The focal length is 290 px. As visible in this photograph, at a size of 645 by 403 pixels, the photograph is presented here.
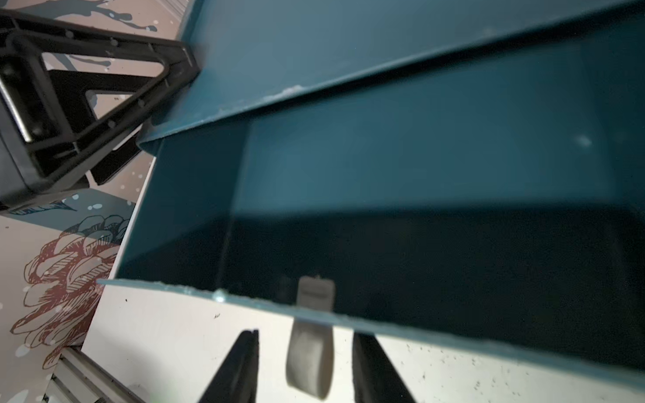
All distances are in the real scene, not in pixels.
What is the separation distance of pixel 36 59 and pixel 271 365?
30.6 centimetres

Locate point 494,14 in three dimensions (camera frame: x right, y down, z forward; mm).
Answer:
(44, -45, 75)

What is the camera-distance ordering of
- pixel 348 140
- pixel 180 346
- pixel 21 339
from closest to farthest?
pixel 348 140 < pixel 180 346 < pixel 21 339

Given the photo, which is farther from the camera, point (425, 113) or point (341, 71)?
point (425, 113)

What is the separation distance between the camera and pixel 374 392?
0.235ft

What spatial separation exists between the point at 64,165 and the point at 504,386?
0.289 metres

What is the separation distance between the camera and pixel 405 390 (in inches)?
2.87

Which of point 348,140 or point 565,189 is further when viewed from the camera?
point 348,140

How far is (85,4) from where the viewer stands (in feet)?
1.691

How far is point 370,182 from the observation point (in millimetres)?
151

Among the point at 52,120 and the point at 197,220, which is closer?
the point at 52,120

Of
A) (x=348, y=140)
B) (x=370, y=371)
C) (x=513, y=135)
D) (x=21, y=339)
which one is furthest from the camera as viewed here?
(x=21, y=339)

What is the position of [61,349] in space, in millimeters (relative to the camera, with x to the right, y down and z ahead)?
(-495, 260, 544)

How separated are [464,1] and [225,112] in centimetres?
9.0

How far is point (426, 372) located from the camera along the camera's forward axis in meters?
0.251

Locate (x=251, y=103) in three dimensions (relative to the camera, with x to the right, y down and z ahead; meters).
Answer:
(-0.028, -0.036, 0.112)

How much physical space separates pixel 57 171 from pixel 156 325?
0.391 meters

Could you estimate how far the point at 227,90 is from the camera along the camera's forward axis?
0.123m

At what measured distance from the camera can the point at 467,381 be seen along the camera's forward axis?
0.237 m

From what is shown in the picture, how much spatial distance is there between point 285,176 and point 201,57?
0.077 metres

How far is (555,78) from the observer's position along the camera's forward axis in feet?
0.407

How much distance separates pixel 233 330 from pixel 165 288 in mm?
245

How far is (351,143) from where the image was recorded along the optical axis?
16.0 cm
